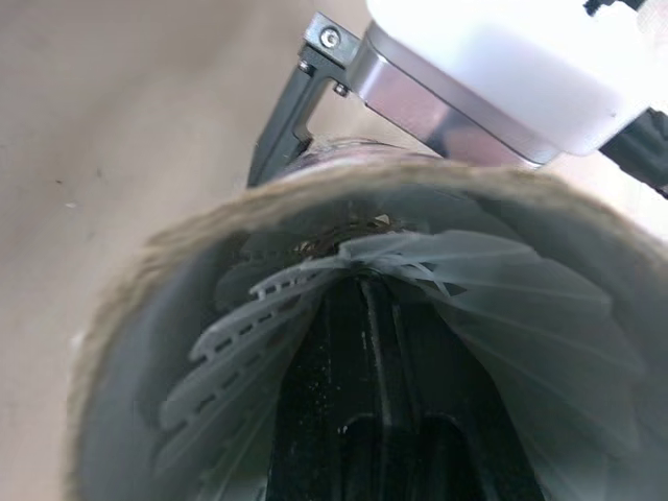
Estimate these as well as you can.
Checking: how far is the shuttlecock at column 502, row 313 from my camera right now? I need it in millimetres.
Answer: Around 72 millimetres
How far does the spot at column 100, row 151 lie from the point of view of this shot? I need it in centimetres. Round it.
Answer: Around 16 centimetres
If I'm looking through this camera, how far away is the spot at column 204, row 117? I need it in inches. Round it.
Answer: Around 7 inches
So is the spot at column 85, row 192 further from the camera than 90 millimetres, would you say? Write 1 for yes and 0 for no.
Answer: 1
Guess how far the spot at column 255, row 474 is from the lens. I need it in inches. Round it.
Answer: Around 3 inches
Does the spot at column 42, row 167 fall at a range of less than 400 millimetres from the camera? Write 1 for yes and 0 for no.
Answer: 1
